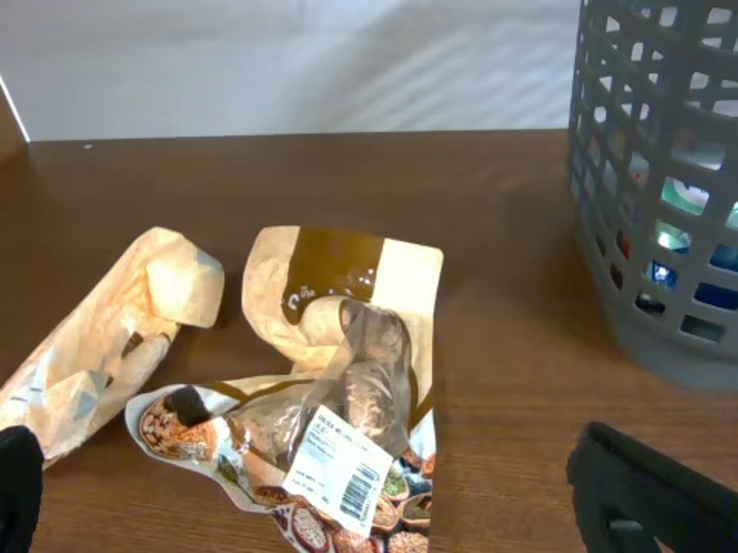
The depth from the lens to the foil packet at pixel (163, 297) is 0.333 m.
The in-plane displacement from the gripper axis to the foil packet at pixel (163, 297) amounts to 0.107 m to the left and 0.086 m down.
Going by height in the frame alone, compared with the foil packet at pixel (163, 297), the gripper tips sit lower.
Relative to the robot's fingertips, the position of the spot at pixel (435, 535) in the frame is lower.
